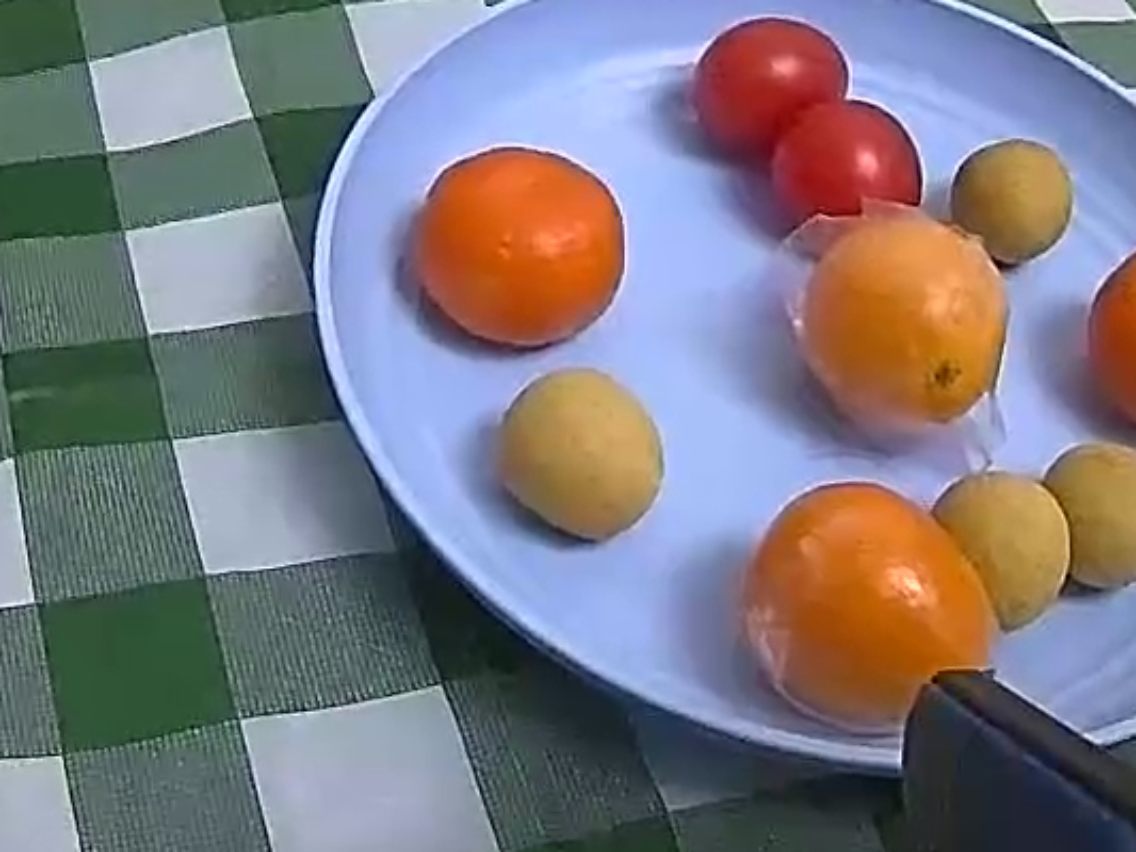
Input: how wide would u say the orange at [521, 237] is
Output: 3.9 centimeters.
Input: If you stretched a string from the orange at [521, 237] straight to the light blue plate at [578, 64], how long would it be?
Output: 7.4 centimeters.
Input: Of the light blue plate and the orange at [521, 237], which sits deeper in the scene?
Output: The light blue plate.
